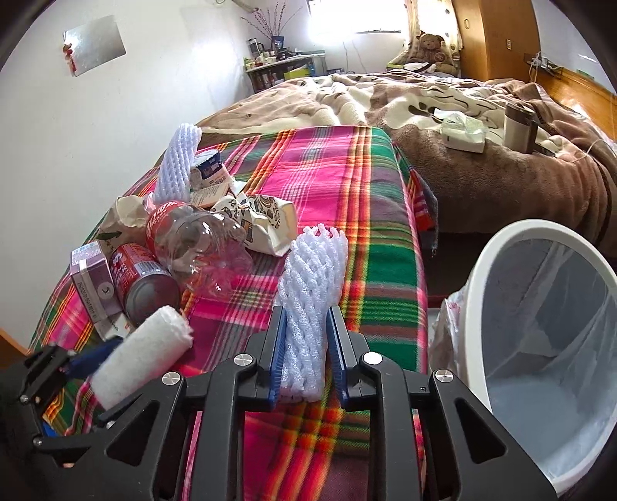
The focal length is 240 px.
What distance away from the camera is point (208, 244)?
16.5 cm

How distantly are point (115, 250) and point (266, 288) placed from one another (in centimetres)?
15.4

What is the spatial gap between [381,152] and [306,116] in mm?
451

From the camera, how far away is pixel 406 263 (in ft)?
0.513

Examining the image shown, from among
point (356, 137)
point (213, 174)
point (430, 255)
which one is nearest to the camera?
point (213, 174)

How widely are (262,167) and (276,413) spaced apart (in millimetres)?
285

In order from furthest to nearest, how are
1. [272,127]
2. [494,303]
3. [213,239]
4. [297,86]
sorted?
[297,86], [272,127], [213,239], [494,303]

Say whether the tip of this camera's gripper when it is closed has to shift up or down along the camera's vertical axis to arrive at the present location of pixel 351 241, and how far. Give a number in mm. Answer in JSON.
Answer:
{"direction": "up", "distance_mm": 48}

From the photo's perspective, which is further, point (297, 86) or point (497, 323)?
point (297, 86)

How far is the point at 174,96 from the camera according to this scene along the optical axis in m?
1.183

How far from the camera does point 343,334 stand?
9.3 centimetres

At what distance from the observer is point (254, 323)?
0.494ft

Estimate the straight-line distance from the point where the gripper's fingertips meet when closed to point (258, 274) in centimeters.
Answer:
6.5

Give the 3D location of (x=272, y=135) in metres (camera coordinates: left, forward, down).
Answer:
(0.053, 0.372, -0.210)

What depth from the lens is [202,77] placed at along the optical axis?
1.346 metres

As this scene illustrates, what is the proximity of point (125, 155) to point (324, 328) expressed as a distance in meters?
1.496

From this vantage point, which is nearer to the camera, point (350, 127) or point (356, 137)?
point (356, 137)

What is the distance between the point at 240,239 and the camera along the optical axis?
0.564 ft

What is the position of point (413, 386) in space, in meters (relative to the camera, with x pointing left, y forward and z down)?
(-0.038, 0.066, 0.044)

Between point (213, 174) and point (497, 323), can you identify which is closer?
point (497, 323)

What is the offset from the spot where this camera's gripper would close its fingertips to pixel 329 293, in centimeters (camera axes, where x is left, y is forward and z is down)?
(-1.4, 0.2, -1.6)

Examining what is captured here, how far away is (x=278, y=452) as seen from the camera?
0.092 meters

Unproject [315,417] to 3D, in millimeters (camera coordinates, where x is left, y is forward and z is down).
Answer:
(-7, 103, 83)

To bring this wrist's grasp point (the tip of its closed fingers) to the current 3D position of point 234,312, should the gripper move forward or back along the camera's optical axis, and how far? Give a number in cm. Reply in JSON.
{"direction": "forward", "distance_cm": 3.1}

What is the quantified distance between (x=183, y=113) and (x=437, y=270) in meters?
1.763

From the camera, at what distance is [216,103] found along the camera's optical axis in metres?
1.560

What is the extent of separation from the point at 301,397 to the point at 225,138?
65.7cm
